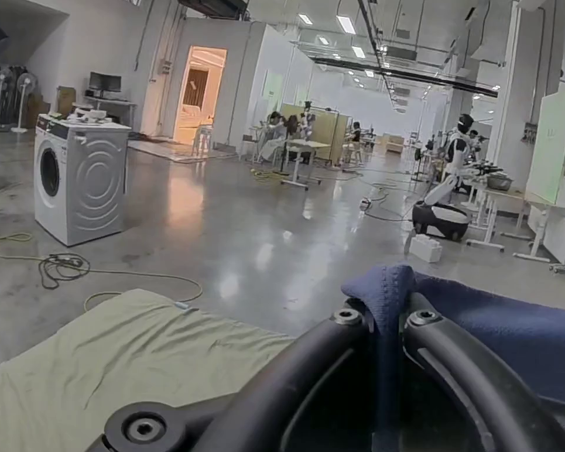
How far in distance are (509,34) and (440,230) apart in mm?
4391

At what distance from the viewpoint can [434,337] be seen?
0.260 ft

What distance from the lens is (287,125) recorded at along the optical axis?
250.88 inches

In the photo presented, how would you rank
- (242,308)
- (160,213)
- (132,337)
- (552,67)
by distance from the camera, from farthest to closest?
1. (552,67)
2. (160,213)
3. (242,308)
4. (132,337)

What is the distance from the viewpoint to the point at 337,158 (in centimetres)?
693.0

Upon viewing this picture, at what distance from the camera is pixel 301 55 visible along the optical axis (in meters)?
7.07

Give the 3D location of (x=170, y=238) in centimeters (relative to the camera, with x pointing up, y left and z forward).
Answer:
(-13.7, 96.9, 284.5)

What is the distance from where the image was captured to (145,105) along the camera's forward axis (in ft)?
21.99

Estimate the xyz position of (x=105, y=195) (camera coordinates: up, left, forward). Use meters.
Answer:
(0.154, 1.368, 2.389)

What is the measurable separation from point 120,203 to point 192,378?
208.9cm

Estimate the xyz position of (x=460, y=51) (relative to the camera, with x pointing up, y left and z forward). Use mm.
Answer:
(3884, -3883, 5971)

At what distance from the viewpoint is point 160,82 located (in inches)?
269.64

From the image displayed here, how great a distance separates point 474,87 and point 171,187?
6109 millimetres

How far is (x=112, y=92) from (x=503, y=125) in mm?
7868

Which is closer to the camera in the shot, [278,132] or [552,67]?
[552,67]

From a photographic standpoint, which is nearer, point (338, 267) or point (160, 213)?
point (338, 267)

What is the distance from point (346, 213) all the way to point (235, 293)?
256.7 cm

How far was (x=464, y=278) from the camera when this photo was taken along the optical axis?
2.67 meters

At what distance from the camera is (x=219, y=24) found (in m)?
6.53

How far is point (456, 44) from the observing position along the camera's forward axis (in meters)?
6.15

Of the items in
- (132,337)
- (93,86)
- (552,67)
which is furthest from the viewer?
(93,86)

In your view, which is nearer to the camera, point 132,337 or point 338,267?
point 132,337

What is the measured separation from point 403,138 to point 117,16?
696.2 cm
